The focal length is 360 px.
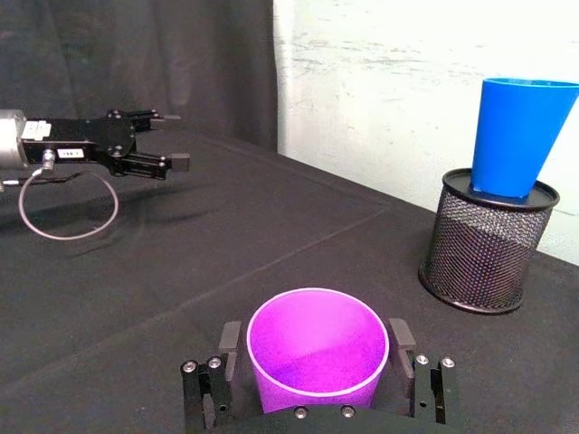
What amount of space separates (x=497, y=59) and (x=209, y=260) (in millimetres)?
575

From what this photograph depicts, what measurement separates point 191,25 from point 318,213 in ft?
1.979

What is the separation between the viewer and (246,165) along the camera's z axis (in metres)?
0.630

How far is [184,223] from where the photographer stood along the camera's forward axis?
425 millimetres

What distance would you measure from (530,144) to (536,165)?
2.1cm

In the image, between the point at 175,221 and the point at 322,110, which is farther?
the point at 322,110

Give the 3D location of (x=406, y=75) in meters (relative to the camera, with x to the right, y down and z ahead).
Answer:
(0.242, -0.293, 0.729)

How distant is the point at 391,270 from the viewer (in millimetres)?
346

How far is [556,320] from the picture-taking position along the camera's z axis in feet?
0.931

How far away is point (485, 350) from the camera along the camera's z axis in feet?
0.841

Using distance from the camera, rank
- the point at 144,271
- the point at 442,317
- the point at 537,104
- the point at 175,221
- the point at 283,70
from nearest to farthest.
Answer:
the point at 537,104, the point at 442,317, the point at 144,271, the point at 175,221, the point at 283,70

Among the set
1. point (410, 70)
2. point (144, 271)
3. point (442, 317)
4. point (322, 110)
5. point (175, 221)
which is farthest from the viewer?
point (322, 110)

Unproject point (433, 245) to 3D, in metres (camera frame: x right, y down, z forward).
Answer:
(0.127, 0.025, 0.311)

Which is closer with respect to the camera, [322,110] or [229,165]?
[229,165]

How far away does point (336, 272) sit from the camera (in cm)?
34.3

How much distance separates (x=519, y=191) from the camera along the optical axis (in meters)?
0.270

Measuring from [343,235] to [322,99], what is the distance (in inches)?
24.95

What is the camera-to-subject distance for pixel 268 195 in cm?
50.7

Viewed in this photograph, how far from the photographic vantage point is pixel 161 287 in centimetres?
31.8

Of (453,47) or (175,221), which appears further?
(453,47)

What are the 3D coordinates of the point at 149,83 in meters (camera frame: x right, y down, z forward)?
(-0.310, -0.299, 0.789)

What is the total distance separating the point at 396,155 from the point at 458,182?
1.726ft

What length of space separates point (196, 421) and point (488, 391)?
197mm
